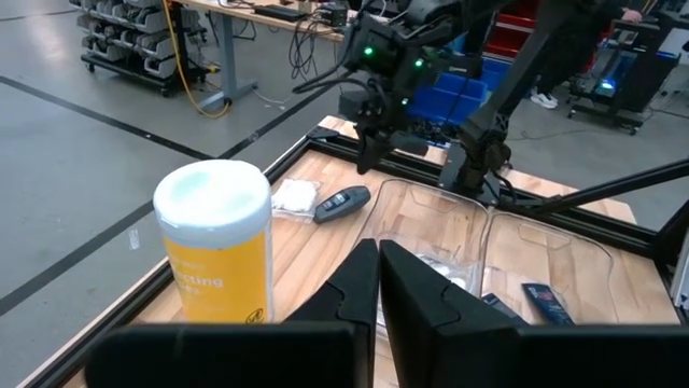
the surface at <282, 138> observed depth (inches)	100
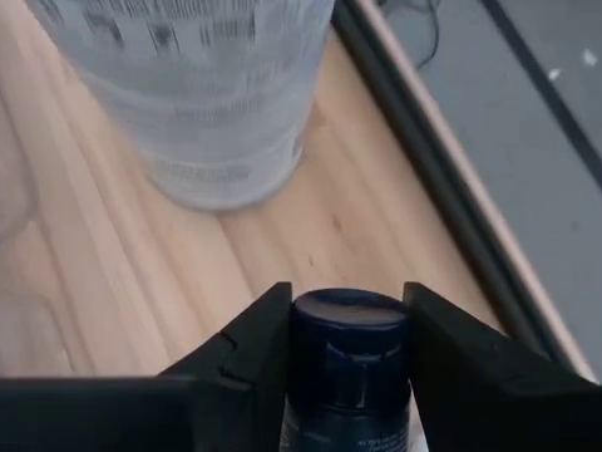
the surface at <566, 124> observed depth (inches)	50
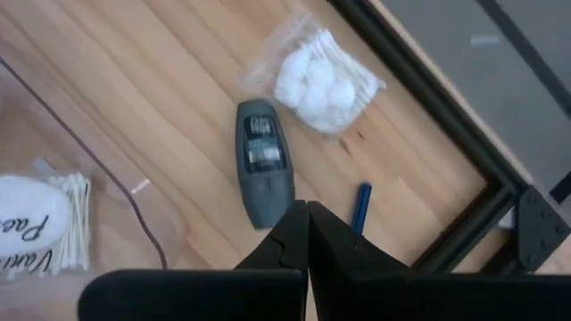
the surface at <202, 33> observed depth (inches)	10
